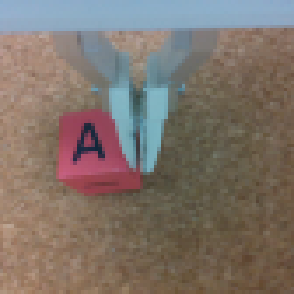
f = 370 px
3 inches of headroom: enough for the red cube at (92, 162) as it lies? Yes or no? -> yes
